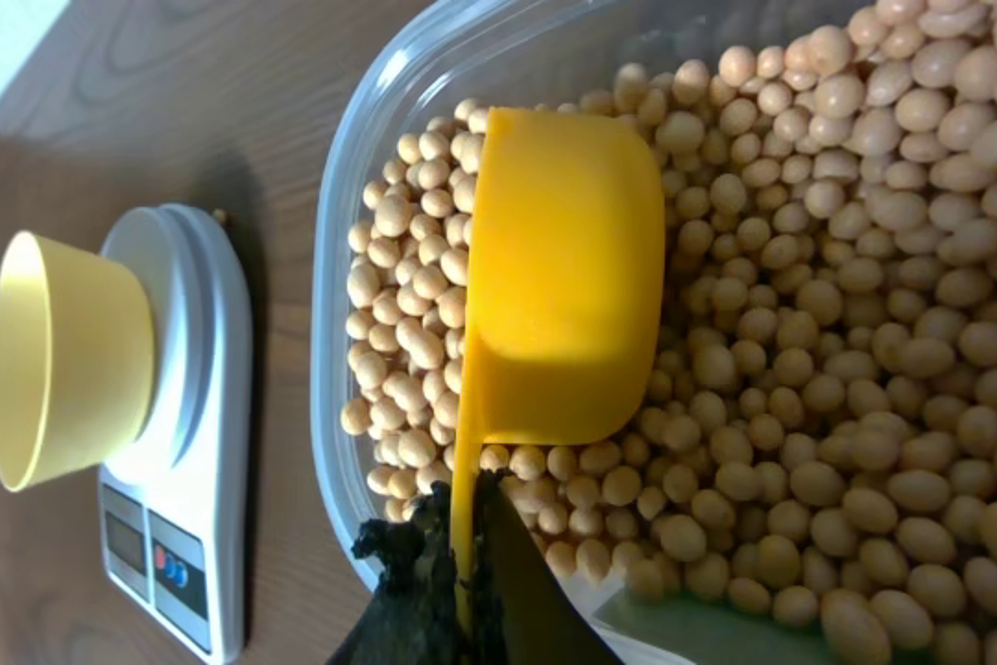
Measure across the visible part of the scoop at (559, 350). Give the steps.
Physical size ≈ 3.1 cm
Endpoints: (465, 342), (653, 358)
Size in the image = √((653 - 465)² + (358 - 342)²) = 189 px
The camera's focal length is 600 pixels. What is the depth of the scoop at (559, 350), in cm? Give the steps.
Depth = focal length × physical size / size in the image = 600 × 3.1 / 189 = 9.8 cm
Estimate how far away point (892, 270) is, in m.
0.097
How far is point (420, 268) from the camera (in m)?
0.125
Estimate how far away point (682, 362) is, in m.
0.110
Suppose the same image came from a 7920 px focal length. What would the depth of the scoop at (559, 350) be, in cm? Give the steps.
Depth = focal length × physical size / size in the image = 7920 × 3.1 / 189 = 129.9 cm
